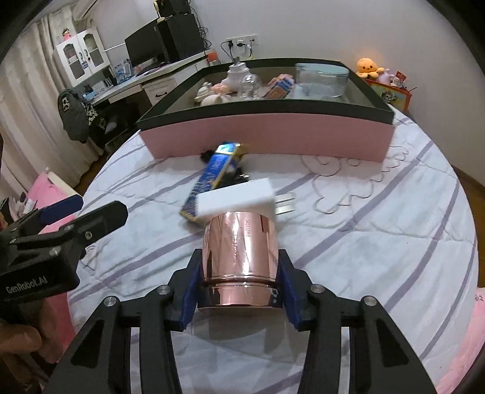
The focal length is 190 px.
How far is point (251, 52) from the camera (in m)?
1.00
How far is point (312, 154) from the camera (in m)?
0.17
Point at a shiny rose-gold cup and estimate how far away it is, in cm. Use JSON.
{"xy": [239, 246], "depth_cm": 9.3}
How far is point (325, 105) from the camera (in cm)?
12.9
